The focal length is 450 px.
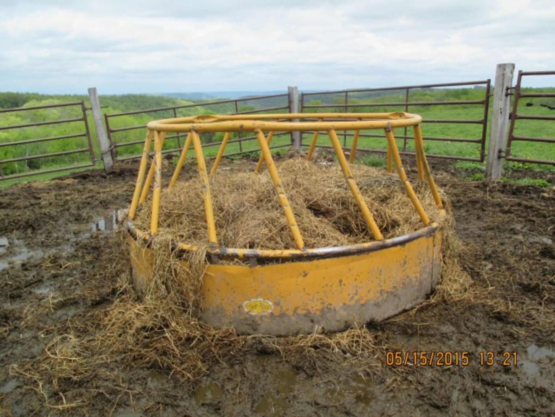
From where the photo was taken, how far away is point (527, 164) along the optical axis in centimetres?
792

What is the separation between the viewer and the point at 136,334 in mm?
3025

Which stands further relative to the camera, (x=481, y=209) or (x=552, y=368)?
(x=481, y=209)

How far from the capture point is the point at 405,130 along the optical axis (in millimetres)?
7898

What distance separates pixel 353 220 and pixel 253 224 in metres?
0.79

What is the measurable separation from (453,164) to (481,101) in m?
1.35

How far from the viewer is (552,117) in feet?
21.2

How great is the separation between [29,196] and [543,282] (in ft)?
23.1

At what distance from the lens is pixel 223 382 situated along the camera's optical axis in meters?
2.61

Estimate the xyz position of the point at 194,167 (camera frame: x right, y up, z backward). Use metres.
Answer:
(-1.66, 0.81, -9.00)

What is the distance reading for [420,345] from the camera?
2.88 m

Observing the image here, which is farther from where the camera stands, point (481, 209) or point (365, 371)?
point (481, 209)

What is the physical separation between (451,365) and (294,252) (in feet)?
3.80

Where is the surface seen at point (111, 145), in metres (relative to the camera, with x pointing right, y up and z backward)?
(-3.34, 1.26, -9.05)

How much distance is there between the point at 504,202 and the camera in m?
5.75

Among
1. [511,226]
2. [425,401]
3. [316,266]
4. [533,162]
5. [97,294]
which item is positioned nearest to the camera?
[425,401]

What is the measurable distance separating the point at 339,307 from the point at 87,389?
1.60 meters

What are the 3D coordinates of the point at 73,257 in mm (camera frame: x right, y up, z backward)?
(-2101, -504, -4633)

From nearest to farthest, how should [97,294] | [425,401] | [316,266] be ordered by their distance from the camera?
[425,401] → [316,266] → [97,294]

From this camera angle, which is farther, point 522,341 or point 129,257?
point 129,257

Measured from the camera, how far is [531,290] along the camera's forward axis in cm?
358

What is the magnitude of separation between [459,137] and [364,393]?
34.3ft

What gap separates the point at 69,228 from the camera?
219 inches
